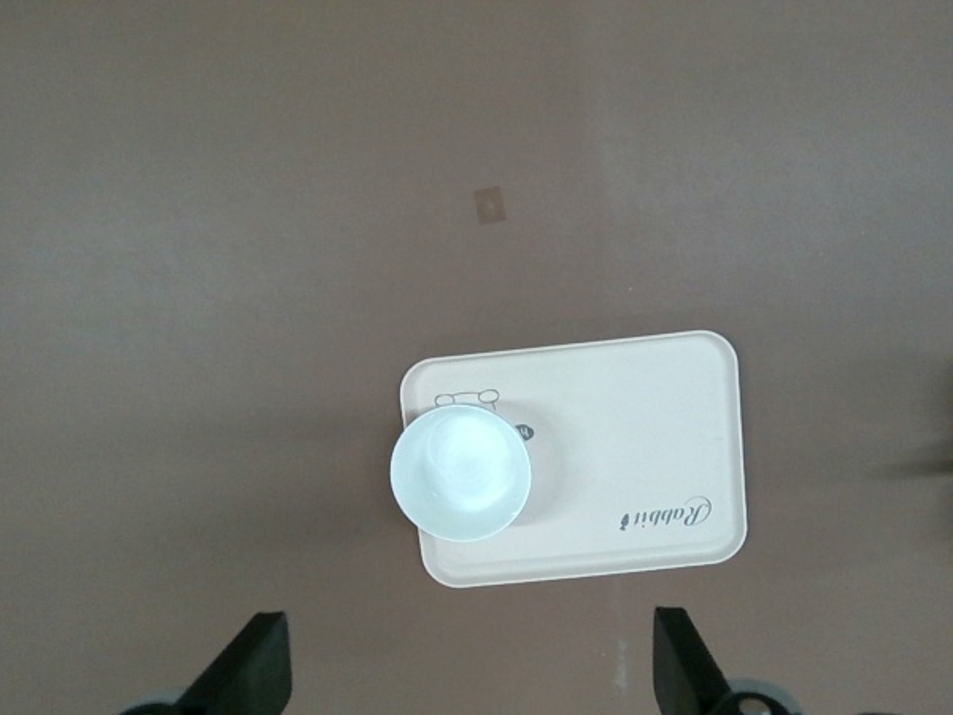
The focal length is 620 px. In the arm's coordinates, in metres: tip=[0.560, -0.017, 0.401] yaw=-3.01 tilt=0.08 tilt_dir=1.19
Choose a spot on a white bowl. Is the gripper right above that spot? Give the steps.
White bowl: pixel (461, 459)
Spot straight below the gripper: (518, 387)
Gap right in the picture ~ -0.054 m
Gap up in the picture ~ -0.063 m
Picture right, in the arm's axes = (cos(yaw), sin(yaw)) = (cos(-3.01), sin(-3.01)) = (-0.991, -0.131)
Picture up, in the arm's axes = (-sin(yaw), cos(yaw)) = (0.131, -0.991)
Move = gap right * picture right + gap up * picture up = -0.054 * (-0.991, -0.131) + (-0.063) * (0.131, -0.991) = (0.045, 0.070) m
Target = tip + move = (0.560, -0.017) + (0.045, 0.070) = (0.605, 0.053) m
Distance to move = sqrt(0.045**2 + 0.070**2) = 0.083 m
Lined up (within 0.02 m)? 0.083 >= 0.02, so no
